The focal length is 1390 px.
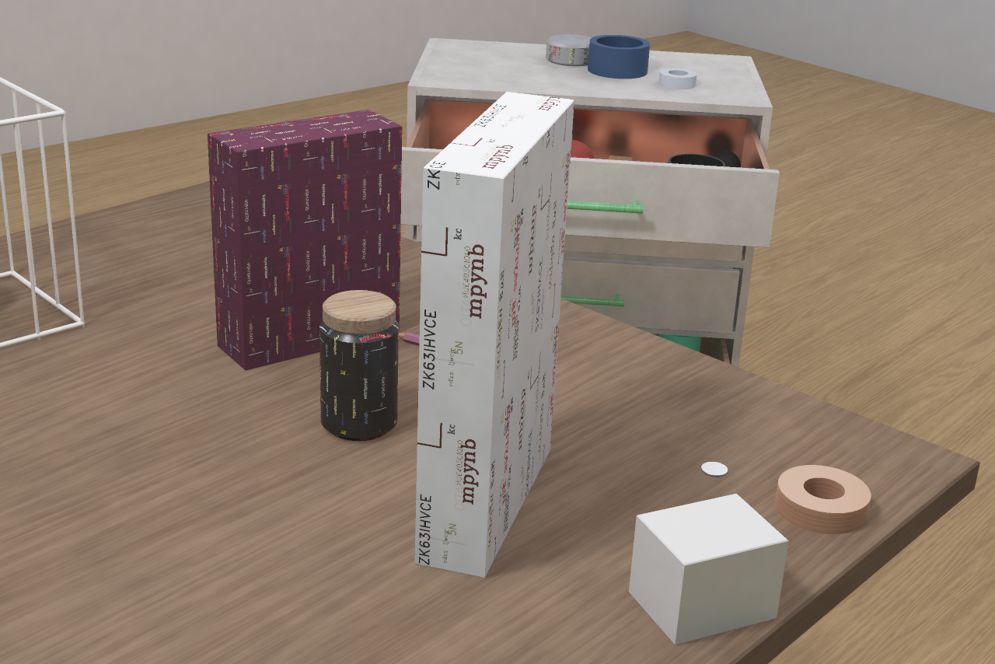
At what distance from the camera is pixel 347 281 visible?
129.1cm

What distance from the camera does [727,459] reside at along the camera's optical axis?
1.154 meters

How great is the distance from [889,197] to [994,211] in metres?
0.271

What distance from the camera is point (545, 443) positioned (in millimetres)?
1128

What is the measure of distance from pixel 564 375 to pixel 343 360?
9.74 inches

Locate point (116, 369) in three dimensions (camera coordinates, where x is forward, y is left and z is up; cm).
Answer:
(125.3, 34.4, -3.4)

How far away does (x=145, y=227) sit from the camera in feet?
5.158

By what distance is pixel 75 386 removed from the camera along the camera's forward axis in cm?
122.1

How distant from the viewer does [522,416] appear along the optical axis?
1026 millimetres

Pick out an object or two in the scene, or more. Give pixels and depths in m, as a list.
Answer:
- coin [714, 469]: 1.136 m

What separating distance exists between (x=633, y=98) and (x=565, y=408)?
39.78 inches

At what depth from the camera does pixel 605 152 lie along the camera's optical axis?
7.270 feet

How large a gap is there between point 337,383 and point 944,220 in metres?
2.795

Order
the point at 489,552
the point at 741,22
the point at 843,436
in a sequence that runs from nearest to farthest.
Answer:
the point at 489,552 < the point at 843,436 < the point at 741,22

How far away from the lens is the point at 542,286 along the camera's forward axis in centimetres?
102.4

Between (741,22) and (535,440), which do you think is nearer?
(535,440)

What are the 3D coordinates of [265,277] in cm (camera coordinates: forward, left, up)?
(123.7, 20.7, 4.9)
